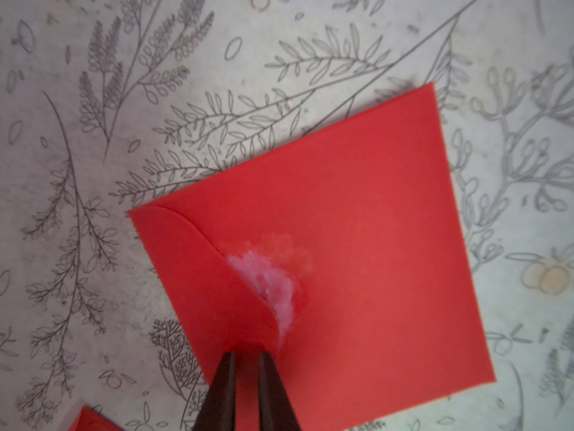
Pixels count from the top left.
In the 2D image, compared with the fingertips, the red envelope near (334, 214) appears higher.
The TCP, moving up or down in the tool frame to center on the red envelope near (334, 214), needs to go 52 mm up.
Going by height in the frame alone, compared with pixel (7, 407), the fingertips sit higher.
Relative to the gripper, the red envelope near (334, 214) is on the right.
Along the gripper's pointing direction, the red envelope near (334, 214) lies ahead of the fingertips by 15 mm.
